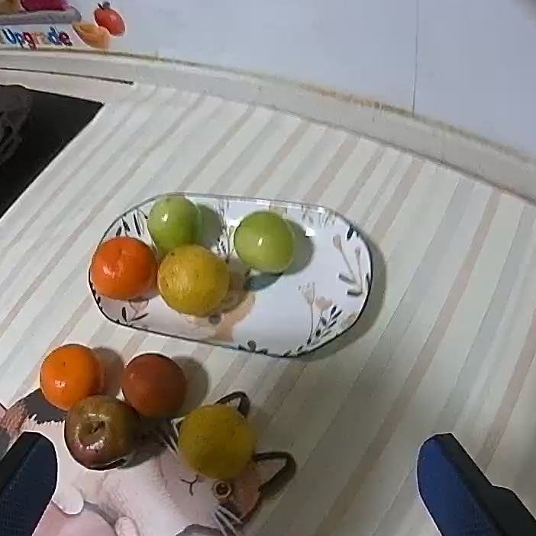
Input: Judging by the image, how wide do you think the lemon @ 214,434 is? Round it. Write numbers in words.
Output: Six centimetres
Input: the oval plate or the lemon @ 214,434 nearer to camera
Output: The lemon
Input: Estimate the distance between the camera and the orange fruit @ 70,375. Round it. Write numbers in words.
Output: Forty centimetres
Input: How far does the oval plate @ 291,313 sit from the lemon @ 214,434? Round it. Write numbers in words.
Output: Fourteen centimetres
